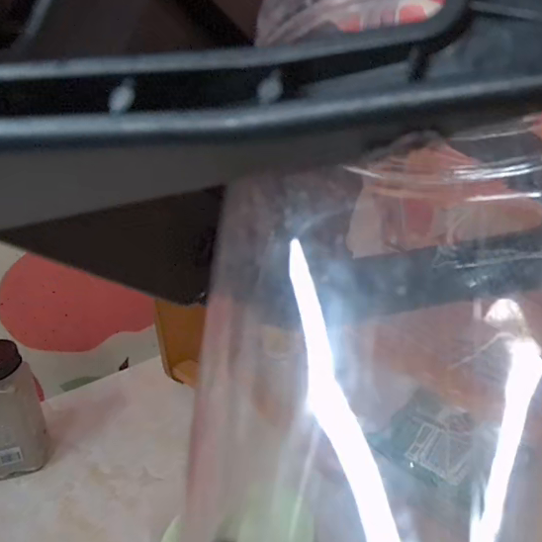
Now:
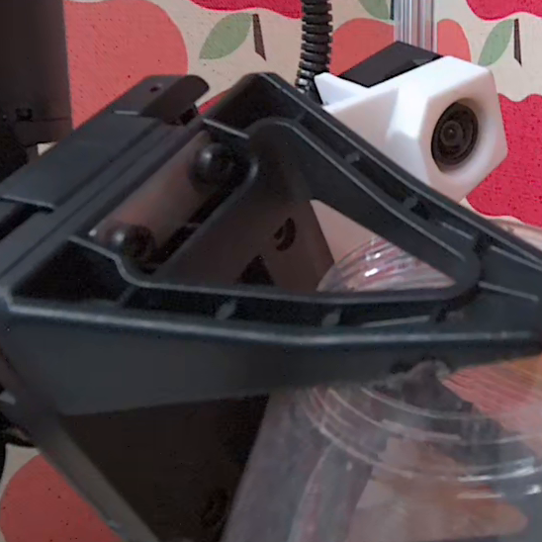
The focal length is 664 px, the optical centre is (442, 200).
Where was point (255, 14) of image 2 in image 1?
out of view
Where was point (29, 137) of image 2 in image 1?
moved
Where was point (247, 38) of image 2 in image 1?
out of view
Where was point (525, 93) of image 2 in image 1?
out of view
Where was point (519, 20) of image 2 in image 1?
out of view
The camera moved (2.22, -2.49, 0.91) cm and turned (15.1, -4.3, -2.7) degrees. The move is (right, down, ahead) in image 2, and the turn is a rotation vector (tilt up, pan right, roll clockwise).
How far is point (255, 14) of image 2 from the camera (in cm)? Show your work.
In image 1: out of view, so can't triangulate
Depth ≈ 72.3 cm
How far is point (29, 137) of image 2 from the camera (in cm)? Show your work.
In image 1: it moved, so can't triangulate
Depth ≈ 15.3 cm
